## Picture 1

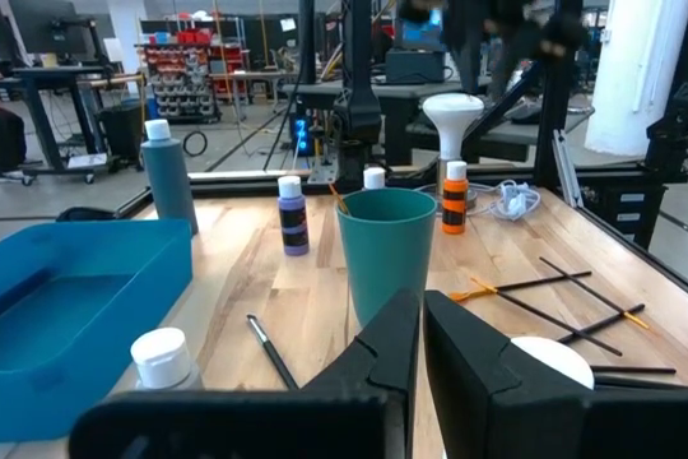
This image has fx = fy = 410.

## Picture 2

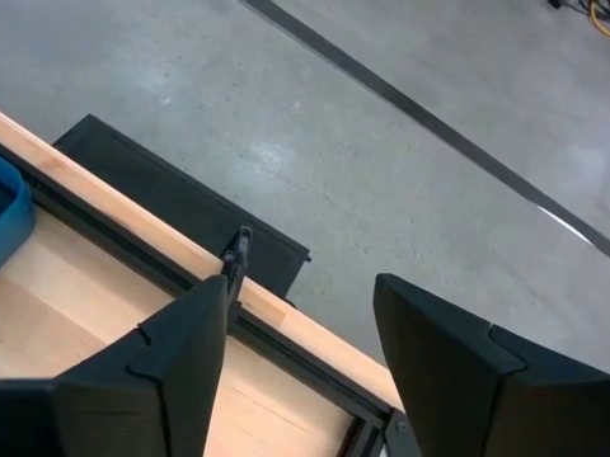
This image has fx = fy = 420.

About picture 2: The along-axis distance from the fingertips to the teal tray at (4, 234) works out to 142 mm.
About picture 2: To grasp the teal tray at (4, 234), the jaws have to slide left.
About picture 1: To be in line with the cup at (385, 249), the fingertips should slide 8 mm left.
